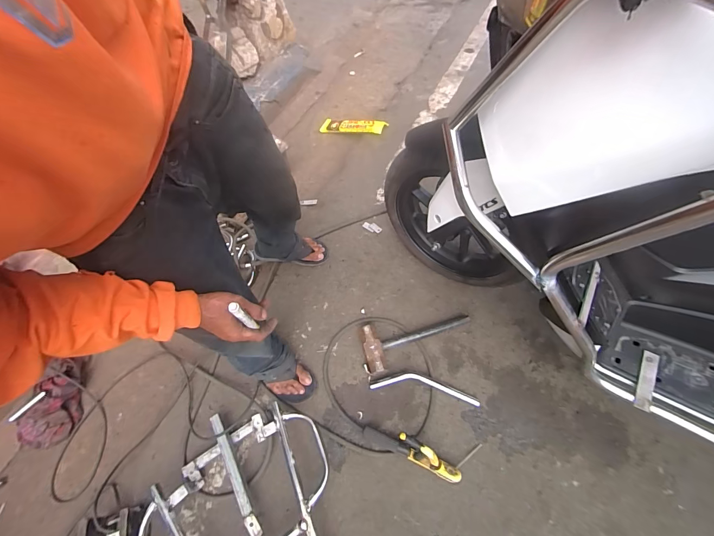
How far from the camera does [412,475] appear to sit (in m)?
0.823

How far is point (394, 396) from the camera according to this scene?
0.913m

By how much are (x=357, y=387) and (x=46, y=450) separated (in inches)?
36.65

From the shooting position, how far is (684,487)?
76.2 cm

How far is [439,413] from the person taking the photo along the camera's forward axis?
886 mm

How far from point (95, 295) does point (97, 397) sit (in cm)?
88.0

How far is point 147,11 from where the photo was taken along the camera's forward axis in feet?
1.205

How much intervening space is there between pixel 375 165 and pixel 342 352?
80.2 centimetres

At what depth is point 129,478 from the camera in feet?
2.857

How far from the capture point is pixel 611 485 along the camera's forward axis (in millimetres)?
779

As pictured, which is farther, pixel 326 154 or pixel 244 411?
pixel 326 154

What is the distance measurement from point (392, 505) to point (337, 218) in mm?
894

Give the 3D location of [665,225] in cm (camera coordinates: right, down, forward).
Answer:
(29.0, -4.0, 30.8)

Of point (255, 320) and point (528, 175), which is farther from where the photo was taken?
point (255, 320)

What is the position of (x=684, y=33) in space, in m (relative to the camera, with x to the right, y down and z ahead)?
(0.244, -0.175, 0.245)

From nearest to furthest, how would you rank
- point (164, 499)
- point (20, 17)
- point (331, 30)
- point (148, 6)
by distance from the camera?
point (20, 17)
point (148, 6)
point (164, 499)
point (331, 30)

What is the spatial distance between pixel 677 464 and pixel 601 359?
419 millimetres

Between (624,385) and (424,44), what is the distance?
6.597 feet

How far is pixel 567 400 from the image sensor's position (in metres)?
0.879

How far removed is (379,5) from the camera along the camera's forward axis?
7.398ft

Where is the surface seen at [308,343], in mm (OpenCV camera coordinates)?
(-150, 232, 1011)

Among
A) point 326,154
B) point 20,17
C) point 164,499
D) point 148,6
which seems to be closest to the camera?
point 20,17

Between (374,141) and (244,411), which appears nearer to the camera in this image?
(244,411)
